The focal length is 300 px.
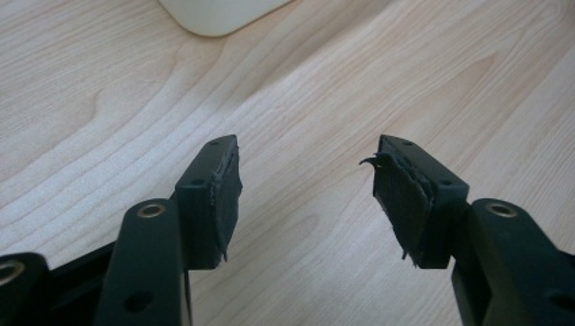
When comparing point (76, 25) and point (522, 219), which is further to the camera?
point (76, 25)

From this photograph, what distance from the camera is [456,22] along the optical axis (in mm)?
232

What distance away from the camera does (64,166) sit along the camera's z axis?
5.83 inches

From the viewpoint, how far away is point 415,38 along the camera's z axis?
219 millimetres

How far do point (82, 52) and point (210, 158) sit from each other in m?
0.14

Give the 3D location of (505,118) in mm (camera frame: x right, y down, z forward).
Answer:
(155, -32, 209)

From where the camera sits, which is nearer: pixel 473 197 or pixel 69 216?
pixel 69 216

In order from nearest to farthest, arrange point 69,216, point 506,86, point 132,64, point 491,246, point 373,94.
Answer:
point 491,246
point 69,216
point 132,64
point 373,94
point 506,86

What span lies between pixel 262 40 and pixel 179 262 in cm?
16.9

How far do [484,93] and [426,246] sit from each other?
0.607ft

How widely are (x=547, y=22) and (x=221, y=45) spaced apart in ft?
0.91

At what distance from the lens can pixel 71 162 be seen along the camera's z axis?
0.15 metres

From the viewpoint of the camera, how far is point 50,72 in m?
0.16

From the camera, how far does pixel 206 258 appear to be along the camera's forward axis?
0.269 feet

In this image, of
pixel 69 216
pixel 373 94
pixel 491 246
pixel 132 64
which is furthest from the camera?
pixel 373 94

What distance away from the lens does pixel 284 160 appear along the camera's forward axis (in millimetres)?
169

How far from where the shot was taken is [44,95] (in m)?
0.16

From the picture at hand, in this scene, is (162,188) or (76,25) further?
(76,25)

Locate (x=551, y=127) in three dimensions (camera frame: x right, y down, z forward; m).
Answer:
(0.193, -0.027, 0.214)

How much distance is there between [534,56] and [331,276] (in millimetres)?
242

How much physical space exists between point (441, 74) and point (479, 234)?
0.18 meters

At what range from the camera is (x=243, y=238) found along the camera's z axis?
0.15 m

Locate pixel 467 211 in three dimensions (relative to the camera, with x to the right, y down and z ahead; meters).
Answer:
(0.046, 0.012, 0.075)
